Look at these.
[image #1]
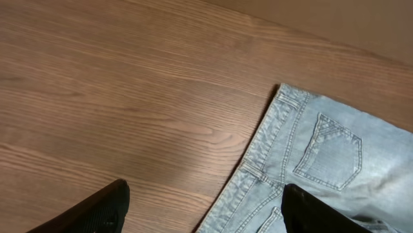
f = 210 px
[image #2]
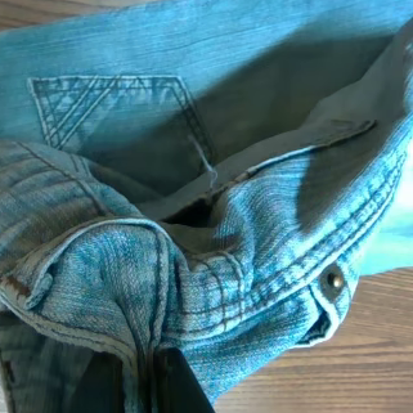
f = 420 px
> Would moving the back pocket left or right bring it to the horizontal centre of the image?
right
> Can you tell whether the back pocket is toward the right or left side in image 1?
right
